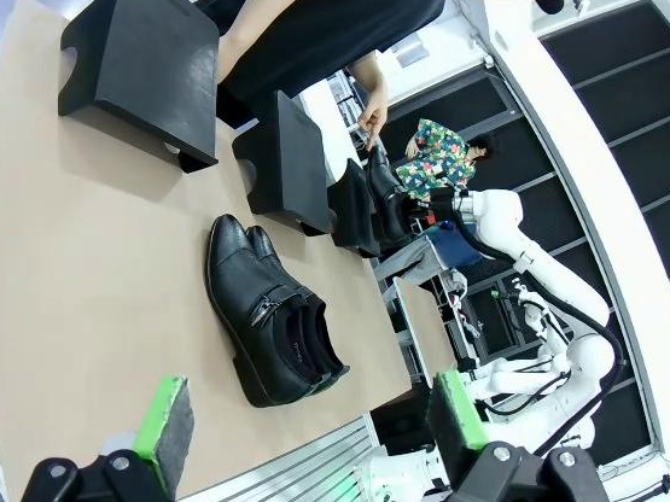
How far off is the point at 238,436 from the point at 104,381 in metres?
0.193

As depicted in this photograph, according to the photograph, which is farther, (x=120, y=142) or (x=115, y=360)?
(x=120, y=142)

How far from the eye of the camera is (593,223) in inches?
148.88

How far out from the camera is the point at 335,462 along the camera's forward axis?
0.941 metres

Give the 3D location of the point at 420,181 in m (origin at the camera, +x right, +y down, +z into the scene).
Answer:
(0.684, -0.552, 3.414)

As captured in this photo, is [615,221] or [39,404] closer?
[39,404]

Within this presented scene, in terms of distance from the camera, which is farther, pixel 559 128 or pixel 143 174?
pixel 559 128

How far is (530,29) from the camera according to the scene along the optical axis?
159.10 inches

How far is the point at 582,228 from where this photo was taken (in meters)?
4.011

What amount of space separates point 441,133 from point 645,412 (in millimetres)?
3544

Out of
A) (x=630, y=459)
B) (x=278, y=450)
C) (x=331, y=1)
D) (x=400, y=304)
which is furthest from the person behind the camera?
(x=630, y=459)

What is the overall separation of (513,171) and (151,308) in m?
4.553

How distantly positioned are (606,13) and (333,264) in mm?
4943

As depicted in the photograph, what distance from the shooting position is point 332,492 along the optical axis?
0.872 meters

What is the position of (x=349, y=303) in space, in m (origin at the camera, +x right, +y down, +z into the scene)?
(0.034, 0.123, 1.024)

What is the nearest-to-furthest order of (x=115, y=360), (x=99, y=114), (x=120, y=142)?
1. (x=115, y=360)
2. (x=99, y=114)
3. (x=120, y=142)

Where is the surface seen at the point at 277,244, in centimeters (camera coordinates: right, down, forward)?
(-10.5, -1.2, 79.0)

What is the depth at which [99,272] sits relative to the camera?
386 millimetres

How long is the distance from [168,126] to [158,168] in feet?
0.290

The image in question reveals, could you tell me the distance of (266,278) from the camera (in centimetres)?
55.3

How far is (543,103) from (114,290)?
15.264 feet

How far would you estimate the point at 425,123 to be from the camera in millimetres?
3574

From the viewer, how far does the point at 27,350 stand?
278 mm
